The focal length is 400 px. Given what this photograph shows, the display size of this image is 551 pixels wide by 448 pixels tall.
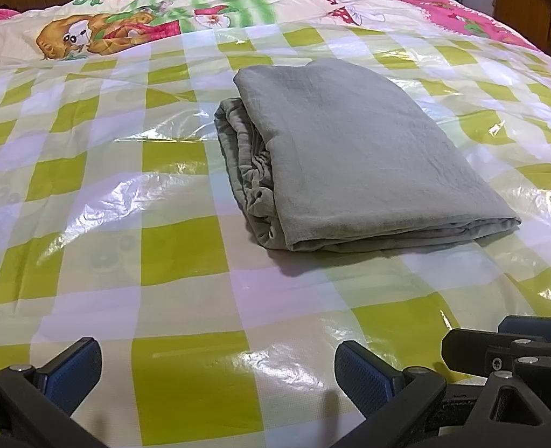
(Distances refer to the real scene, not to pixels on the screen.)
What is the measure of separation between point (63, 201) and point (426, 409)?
298 millimetres

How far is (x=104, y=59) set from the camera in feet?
1.898

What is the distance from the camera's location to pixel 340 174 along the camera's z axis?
11.33 inches

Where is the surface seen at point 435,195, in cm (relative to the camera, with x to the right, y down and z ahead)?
(11.7, -2.1, 27.7)

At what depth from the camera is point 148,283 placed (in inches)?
9.17

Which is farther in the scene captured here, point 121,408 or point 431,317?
point 431,317

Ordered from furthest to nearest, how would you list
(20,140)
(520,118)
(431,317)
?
(520,118) → (20,140) → (431,317)

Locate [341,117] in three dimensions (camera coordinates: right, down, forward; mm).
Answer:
(60, -93, 344)

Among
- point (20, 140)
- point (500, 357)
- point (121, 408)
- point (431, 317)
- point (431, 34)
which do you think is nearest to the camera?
point (500, 357)

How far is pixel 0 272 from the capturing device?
23.4 cm

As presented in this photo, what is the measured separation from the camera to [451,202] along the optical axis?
27.0cm

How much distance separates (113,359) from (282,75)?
27.7 cm

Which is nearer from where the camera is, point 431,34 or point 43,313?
point 43,313

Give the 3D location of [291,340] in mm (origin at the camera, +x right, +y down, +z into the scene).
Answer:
(8, 55, 186)

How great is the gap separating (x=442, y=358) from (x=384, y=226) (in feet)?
0.305

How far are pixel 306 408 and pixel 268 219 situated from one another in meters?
0.131

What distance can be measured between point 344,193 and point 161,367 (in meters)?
0.162

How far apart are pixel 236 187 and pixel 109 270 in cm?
11.3

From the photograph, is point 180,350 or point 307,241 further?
point 307,241

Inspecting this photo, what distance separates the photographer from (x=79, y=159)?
33.1cm

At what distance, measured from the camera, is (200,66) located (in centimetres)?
50.5

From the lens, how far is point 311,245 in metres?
0.245

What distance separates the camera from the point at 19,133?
37.1 centimetres
